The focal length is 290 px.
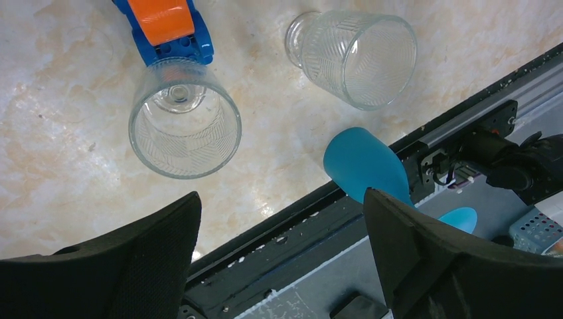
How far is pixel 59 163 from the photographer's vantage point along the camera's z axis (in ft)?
0.86

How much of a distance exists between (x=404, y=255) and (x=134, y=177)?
281 millimetres

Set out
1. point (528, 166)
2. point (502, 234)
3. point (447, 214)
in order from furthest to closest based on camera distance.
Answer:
1. point (502, 234)
2. point (528, 166)
3. point (447, 214)

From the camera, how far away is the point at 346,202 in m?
0.44

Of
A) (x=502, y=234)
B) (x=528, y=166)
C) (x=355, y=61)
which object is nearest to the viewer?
(x=355, y=61)

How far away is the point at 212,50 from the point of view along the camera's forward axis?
0.24 metres

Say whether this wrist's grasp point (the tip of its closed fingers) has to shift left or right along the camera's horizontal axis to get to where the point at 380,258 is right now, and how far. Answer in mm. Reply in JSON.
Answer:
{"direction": "right", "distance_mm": 41}

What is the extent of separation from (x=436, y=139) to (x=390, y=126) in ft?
0.35

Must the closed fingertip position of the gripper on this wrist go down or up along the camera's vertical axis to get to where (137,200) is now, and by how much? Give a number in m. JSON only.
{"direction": "down", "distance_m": 0.025}

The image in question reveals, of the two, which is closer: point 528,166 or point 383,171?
point 383,171

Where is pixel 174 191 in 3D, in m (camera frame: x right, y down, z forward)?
(-0.126, 0.035, 0.323)

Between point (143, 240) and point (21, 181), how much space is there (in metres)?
0.26

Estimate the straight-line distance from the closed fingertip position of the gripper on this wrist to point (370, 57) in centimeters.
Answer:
12.0

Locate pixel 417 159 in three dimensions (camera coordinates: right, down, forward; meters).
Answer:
(0.208, 0.000, 0.453)

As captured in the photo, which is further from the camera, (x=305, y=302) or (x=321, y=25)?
(x=305, y=302)

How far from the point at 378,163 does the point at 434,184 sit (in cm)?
23.9

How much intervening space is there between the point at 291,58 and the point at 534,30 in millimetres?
386

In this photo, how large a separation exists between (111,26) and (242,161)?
17.8 centimetres

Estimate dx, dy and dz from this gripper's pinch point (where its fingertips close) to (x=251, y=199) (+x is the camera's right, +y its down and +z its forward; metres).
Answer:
(-0.044, 0.032, 0.222)

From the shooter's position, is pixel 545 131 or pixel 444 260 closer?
pixel 444 260

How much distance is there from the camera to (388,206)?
0.12 meters

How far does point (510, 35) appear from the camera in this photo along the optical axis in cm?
40.3

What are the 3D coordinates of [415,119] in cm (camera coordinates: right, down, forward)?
(18.8, -5.7, 41.5)

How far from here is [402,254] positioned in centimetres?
10.2

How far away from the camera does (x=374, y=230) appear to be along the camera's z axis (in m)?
0.13

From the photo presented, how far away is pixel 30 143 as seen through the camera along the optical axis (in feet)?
0.81

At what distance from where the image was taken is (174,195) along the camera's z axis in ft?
1.07
